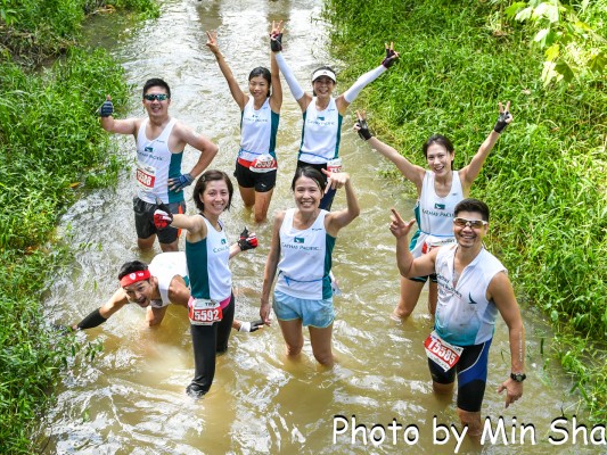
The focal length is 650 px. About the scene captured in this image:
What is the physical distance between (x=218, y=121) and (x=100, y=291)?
178 inches

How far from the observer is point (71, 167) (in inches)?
339

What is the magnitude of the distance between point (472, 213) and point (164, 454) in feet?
9.47

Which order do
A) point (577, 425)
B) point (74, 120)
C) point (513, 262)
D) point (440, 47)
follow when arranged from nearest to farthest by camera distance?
1. point (577, 425)
2. point (513, 262)
3. point (74, 120)
4. point (440, 47)

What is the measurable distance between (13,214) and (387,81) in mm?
6224

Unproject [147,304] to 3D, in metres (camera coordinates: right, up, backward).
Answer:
(-1.35, -0.66, -5.62)

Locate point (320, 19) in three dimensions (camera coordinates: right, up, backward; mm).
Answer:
(400, 4887, -15371)

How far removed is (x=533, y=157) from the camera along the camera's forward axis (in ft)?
25.7

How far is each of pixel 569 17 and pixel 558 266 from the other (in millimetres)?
3254

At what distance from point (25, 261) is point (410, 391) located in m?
4.18

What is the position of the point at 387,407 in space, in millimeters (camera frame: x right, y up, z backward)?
(696, -1492, -5414)

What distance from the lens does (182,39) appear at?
14052mm

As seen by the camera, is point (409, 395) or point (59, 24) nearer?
point (409, 395)

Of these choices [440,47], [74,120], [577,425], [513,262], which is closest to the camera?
[577,425]

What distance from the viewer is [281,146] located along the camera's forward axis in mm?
9878

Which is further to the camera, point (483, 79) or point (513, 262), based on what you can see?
point (483, 79)

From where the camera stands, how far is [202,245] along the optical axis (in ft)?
16.1

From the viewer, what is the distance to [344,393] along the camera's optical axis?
554 centimetres

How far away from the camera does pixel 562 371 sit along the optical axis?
575cm

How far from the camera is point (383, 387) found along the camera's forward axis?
18.5ft

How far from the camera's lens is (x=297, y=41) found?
46.3ft

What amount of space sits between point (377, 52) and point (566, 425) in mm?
8123

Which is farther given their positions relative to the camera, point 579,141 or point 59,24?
point 59,24
